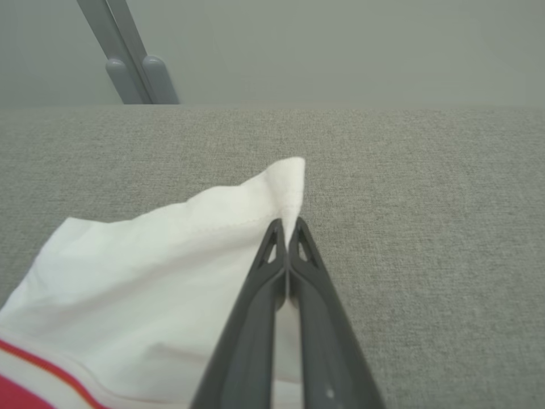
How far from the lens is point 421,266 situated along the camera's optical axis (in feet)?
0.49

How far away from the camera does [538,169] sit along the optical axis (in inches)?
7.52

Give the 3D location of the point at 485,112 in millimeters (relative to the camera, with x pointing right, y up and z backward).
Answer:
(184, 80, -235)

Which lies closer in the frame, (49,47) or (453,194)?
(453,194)

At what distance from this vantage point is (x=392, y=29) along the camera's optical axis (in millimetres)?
457

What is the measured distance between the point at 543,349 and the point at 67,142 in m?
0.32

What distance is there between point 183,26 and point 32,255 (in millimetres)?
436

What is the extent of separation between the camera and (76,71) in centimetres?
50.9

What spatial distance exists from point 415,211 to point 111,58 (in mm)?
558

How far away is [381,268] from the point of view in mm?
147

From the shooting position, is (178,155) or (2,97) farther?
(2,97)

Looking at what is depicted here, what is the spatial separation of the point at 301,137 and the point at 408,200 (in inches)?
3.38

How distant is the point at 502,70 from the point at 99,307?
728 mm

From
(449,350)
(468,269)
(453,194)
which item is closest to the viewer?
(449,350)

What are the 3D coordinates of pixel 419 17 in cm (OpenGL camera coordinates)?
(23.8, 30.4, -44.1)

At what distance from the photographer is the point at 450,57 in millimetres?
499

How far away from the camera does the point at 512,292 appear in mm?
141

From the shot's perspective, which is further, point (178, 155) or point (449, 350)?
point (178, 155)

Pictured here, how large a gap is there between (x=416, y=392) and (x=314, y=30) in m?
0.50

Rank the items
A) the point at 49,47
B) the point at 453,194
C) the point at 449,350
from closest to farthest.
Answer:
the point at 449,350 < the point at 453,194 < the point at 49,47

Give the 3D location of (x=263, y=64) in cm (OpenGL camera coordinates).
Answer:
(-1.7, 25.5, -50.7)

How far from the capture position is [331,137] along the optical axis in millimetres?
208

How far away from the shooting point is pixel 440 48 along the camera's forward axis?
48.4 cm
